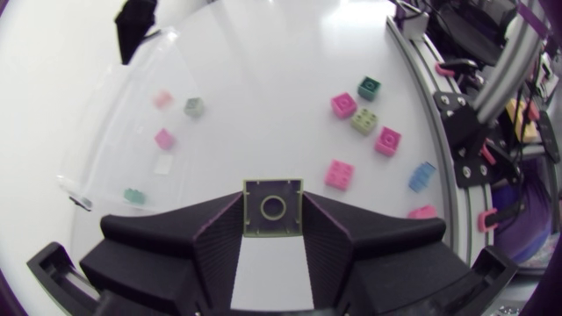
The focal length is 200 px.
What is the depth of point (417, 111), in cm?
27.1
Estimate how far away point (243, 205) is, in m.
0.10
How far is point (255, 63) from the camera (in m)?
0.41
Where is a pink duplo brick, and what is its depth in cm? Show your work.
Position in the image: (340, 171)
Edge pixels: (328, 171), (350, 179)
Span in pixels = sqrt((350 - 328)**2 + (179 - 171)**2) = 23 px
Real span ~ 3.0 cm
Distance from the camera = focal length * real span / span in pixels = 200 * 3.0 / 23 = 26.1 cm
